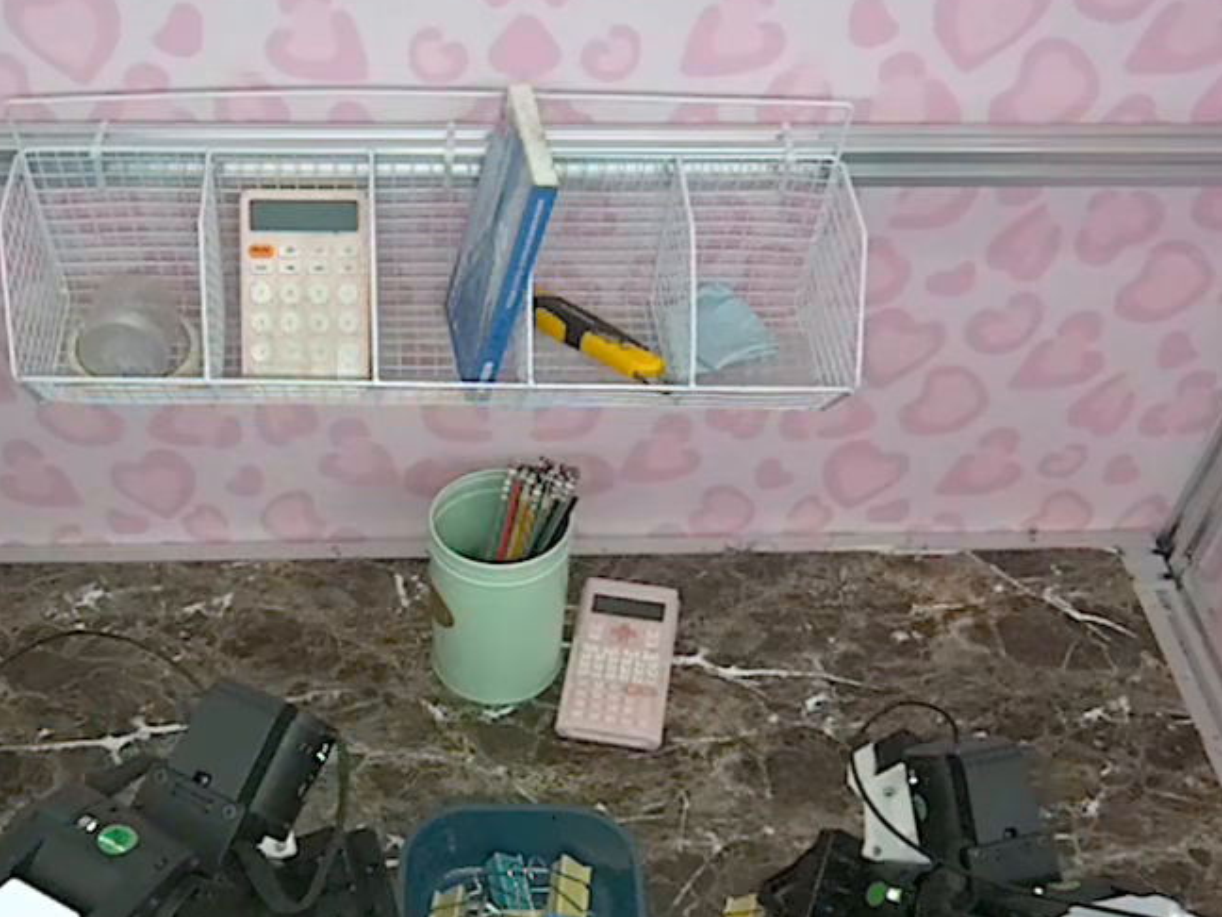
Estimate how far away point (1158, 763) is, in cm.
108.7
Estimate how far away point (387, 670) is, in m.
1.155
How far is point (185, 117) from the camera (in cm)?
97.6
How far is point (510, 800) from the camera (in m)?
1.067
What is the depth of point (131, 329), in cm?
95.6
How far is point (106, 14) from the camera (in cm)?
92.4
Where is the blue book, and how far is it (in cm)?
(504, 238), 88.9 cm
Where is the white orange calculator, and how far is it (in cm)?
(302, 251), 95.5 cm
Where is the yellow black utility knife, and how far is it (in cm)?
(566, 317), 99.9 cm
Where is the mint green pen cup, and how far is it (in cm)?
(502, 636), 111.0 cm
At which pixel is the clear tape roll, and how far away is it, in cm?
(106, 344), 99.0 cm
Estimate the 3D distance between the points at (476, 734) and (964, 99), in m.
0.571
